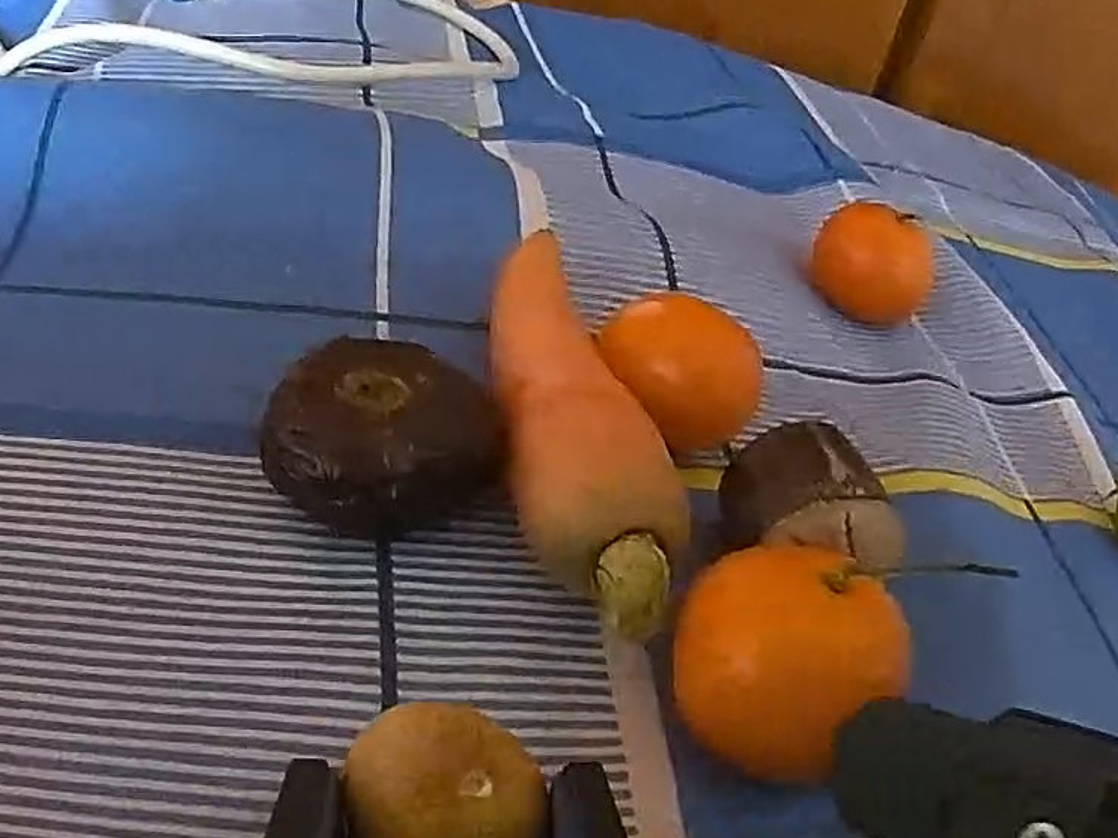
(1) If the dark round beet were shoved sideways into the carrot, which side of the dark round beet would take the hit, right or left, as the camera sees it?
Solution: right
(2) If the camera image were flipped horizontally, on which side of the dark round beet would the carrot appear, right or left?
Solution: left
